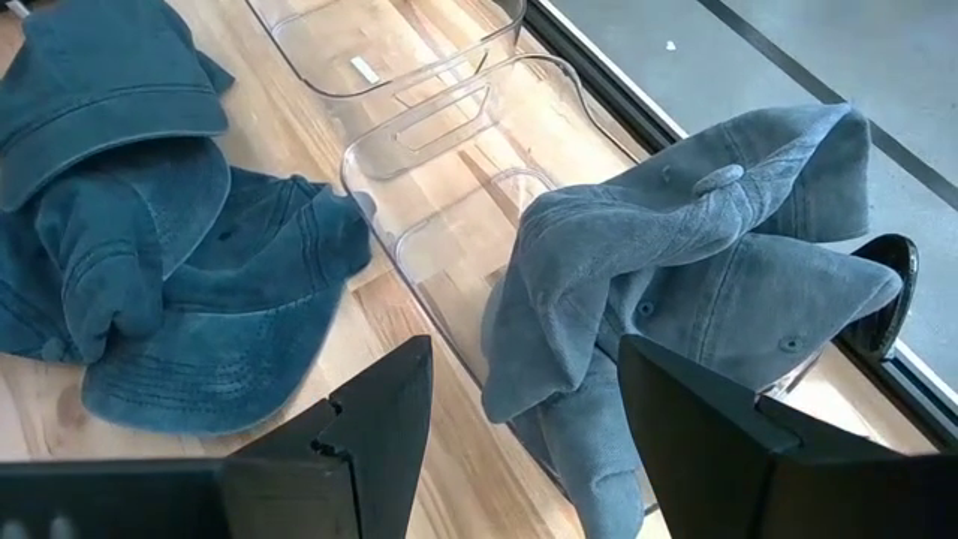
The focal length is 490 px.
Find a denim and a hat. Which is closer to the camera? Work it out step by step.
Denim: pixel (647, 261), depth: about 16.2 cm
Hat: pixel (195, 381), depth: about 29.9 cm
Comparison: 16.2 < 29.9
Answer: denim
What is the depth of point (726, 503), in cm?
6.8
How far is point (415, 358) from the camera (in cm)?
9.1
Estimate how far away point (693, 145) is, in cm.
23.7
